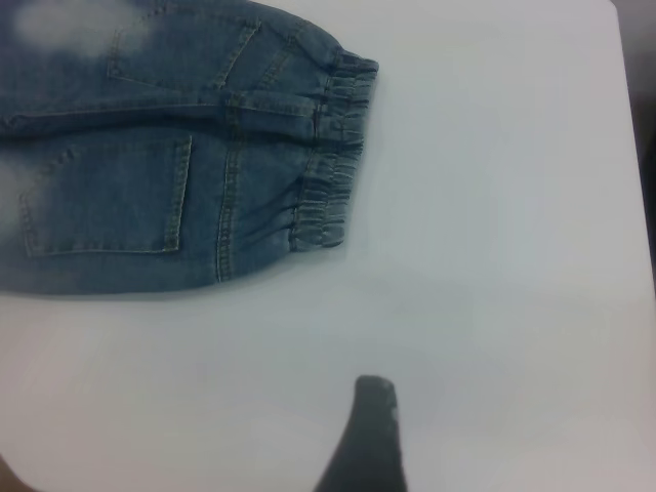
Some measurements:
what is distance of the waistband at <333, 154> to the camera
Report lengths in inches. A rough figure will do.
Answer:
20 in, roughly.
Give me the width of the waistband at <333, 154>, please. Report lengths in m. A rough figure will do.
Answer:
0.04 m or so.
